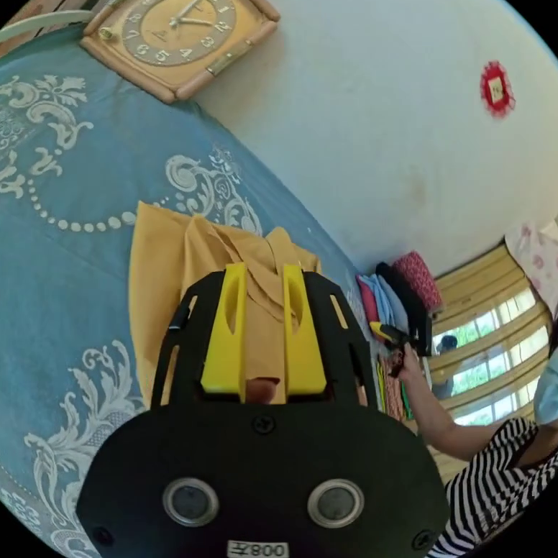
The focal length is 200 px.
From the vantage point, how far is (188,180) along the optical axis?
13.23 inches

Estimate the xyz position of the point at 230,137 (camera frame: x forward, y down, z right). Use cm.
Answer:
(54.9, -46.0, -15.2)

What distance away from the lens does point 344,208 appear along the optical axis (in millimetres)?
925

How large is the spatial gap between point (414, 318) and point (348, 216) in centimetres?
67.8

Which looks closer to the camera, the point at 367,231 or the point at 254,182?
the point at 254,182

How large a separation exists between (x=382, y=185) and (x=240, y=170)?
67.8 centimetres

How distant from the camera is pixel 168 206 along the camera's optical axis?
281 mm

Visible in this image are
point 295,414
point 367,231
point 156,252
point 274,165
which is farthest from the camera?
point 367,231

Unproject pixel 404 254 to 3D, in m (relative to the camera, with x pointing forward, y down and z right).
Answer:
(1.315, -0.173, 0.918)

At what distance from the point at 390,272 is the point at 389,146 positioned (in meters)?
0.73

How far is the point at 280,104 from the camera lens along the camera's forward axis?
0.51m

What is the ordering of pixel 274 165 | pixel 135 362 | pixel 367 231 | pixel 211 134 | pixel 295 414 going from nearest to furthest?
pixel 295 414 < pixel 135 362 < pixel 211 134 < pixel 274 165 < pixel 367 231

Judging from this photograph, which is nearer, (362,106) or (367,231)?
(362,106)

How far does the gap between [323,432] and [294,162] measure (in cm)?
82.2

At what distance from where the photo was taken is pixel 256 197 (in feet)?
1.75

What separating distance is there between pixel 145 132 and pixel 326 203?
0.79 m

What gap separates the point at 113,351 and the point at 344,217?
3.422 ft

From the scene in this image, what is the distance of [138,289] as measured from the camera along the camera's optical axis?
0.19 meters

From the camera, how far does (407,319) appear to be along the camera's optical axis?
1.01 m

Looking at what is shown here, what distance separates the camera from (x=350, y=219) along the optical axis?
39.26 inches

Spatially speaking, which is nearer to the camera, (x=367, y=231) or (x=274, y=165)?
(x=274, y=165)

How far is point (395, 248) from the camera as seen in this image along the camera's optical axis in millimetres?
1252

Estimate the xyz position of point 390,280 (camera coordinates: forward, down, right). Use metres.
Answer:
(1.126, 0.010, 0.679)
